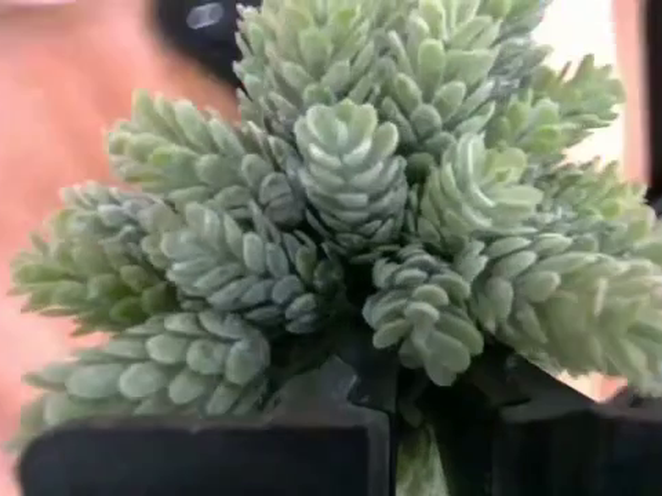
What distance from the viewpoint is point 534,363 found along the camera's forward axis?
0.07 metres

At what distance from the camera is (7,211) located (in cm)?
16.2

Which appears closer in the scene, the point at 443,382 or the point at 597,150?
the point at 443,382

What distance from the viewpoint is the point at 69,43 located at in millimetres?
156

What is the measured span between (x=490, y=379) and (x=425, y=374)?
0.047 feet

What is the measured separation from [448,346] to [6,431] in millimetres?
185

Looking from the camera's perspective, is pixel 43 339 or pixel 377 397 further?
pixel 43 339

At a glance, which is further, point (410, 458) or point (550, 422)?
point (410, 458)

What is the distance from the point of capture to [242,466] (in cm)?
3.5

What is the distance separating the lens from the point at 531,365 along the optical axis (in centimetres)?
6.7

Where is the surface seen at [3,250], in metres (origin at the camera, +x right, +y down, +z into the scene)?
(-0.112, 0.001, 0.164)

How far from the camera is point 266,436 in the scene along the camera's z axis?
0.04 metres

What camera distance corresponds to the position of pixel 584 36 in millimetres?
245

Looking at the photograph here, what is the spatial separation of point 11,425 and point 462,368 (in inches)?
7.22

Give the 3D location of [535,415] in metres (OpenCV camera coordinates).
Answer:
(0.025, 0.021, 0.053)

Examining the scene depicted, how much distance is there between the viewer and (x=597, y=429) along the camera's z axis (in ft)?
0.12

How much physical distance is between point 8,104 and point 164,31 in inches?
2.19
